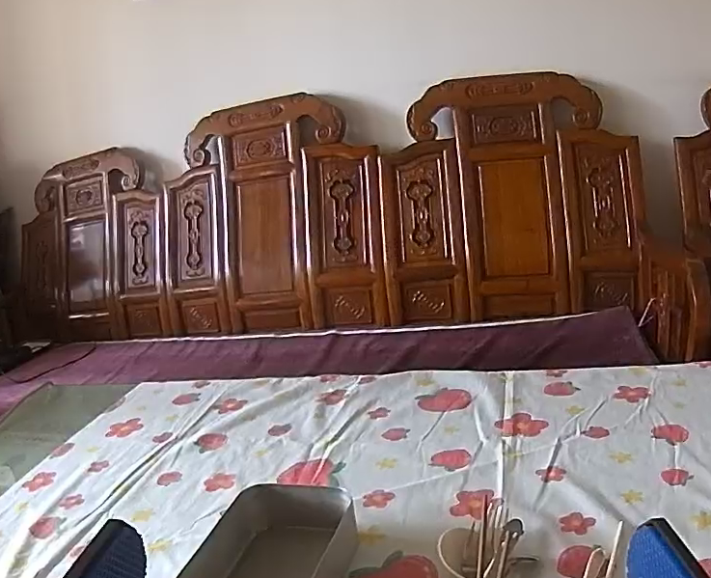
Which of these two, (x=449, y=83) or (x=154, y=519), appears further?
(x=449, y=83)

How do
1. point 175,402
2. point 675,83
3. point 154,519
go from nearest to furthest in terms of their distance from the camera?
point 154,519
point 175,402
point 675,83

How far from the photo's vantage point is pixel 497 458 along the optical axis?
66.2 centimetres

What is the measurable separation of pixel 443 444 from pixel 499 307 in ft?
2.798

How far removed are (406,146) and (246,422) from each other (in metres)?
0.978

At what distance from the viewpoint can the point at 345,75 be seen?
5.345 feet

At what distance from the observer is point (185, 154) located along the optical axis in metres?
1.802

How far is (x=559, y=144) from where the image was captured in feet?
4.762

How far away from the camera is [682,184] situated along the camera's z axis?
53.76 inches

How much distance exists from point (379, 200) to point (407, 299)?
28.1 centimetres

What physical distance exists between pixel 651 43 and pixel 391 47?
2.347ft

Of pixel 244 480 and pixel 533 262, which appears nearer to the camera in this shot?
pixel 244 480

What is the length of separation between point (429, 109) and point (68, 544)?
1342mm

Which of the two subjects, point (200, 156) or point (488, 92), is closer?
point (488, 92)

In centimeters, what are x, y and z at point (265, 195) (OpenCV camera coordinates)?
(-26.1, -27.5, 171.2)

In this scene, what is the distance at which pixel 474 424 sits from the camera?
0.755 metres

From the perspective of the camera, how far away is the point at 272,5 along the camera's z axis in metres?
1.635

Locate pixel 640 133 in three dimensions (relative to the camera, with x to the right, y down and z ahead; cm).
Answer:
(74.9, -43.5, 142.9)

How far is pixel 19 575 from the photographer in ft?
1.750

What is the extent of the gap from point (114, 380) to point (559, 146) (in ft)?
4.286

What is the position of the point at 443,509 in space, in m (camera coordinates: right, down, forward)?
(0.090, 0.227, 0.580)

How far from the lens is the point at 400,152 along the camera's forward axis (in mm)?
1591

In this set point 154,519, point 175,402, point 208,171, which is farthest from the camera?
point 208,171
